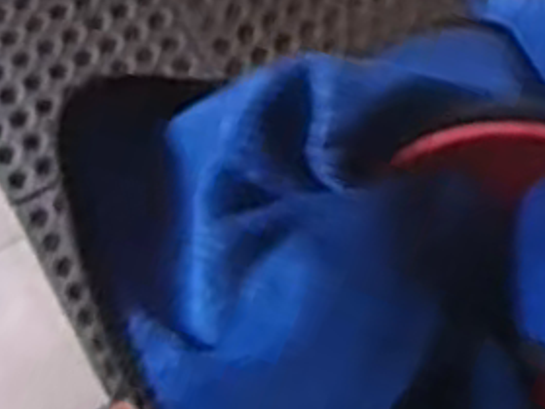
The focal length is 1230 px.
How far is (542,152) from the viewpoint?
1.297 ft

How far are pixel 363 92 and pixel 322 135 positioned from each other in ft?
0.064

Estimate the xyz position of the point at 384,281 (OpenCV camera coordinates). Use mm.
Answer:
(37, 25, 400)

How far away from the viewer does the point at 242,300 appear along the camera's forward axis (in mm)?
406

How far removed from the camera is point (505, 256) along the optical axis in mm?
401

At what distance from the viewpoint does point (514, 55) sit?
428mm

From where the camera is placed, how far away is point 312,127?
0.406m

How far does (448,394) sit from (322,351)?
0.167 feet

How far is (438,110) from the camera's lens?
1.333 ft

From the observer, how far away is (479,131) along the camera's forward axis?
15.65 inches

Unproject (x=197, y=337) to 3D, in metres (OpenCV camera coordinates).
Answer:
(-0.025, 0.045, 0.413)

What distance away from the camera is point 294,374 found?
1.297ft

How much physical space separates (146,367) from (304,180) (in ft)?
0.264

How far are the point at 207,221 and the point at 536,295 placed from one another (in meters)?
0.112

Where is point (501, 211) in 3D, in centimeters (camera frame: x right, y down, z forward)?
(7.5, 0.2, 40.0)

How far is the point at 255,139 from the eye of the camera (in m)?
0.415
